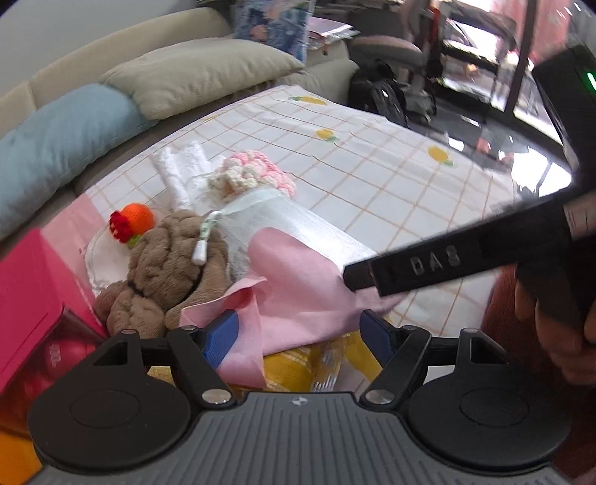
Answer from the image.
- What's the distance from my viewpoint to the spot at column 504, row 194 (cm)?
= 34.8
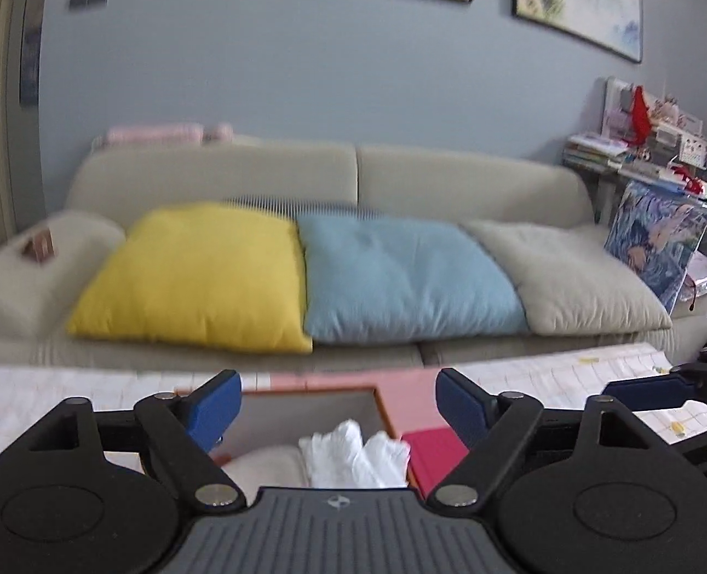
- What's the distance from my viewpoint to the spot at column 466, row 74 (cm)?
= 139.4
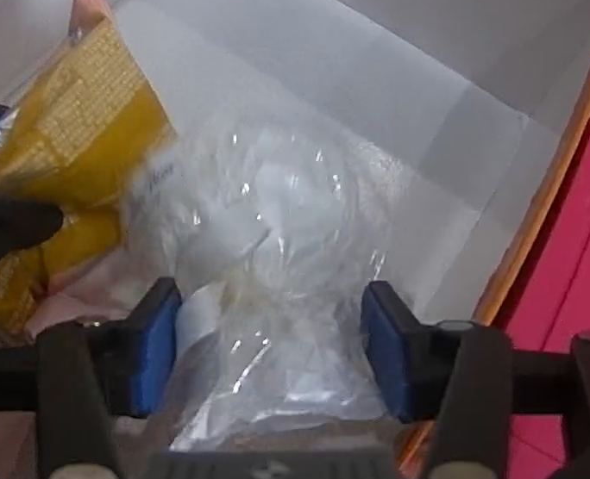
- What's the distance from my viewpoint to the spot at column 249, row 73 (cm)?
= 30.0
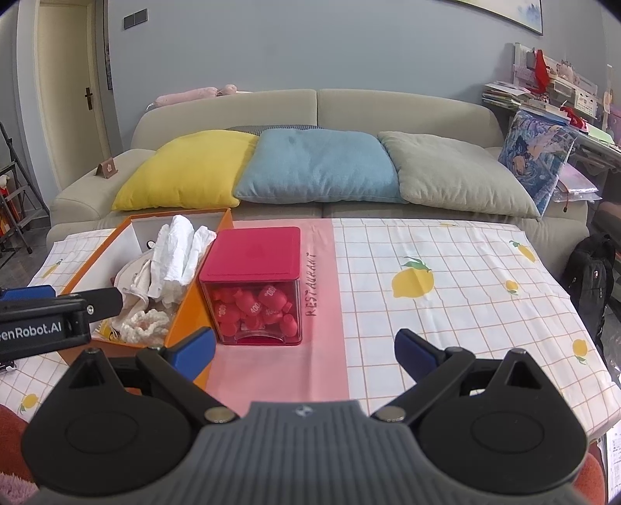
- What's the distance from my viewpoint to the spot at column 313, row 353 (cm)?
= 37.9
